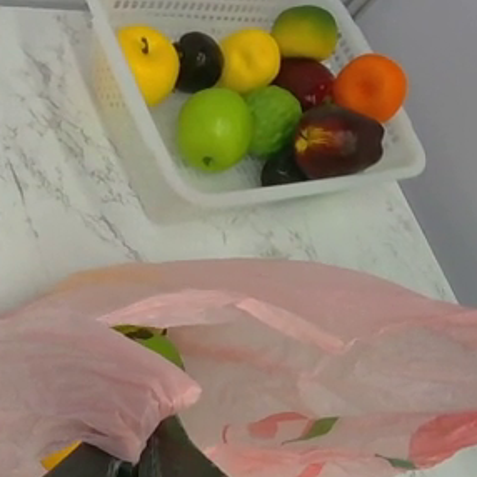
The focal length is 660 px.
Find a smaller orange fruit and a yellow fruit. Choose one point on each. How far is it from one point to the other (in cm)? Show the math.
Smaller orange fruit: pixel (371, 84), depth: about 68.3 cm
Yellow fruit: pixel (252, 50), depth: about 71.5 cm
Offset across the image: about 12.9 cm
Depth offset = 71.5 - 68.3 = 3.2 cm
Total distance = sqrt(offset across the image^2 + depth offset^2) = sqrt(12.9^2 + 3.2^2) = 13.3 cm
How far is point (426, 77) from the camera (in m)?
0.861
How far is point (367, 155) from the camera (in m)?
0.647
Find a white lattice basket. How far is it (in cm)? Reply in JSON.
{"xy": [174, 0], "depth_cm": 67.6}
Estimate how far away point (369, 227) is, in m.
0.793
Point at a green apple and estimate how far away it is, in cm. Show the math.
Location: (214, 130)
Edges: (215, 89), (215, 170)
Size in the image = 170 - 89 = 81 px
Real size: about 7.9 cm
Distance = focal length * real size / size in the image = 660 * 7.9 / 81 = 64.4 cm
